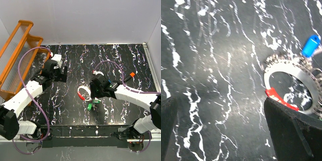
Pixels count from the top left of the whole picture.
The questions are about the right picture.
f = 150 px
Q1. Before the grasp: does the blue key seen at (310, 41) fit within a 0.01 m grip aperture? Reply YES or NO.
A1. NO

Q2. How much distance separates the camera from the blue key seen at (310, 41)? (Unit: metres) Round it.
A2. 0.28

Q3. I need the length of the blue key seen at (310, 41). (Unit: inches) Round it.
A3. 2

